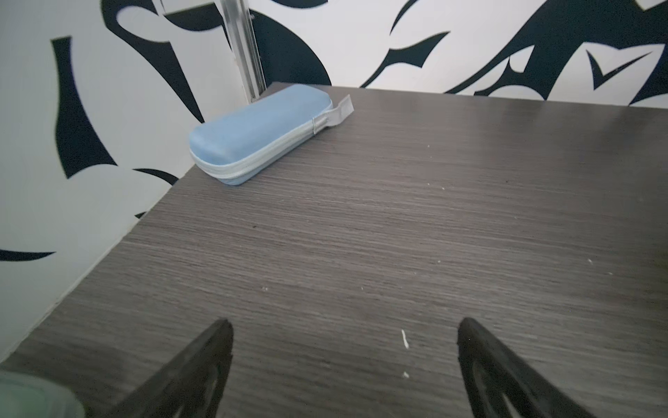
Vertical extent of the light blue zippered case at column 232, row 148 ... 4.3cm
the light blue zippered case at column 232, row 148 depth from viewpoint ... 22.9cm
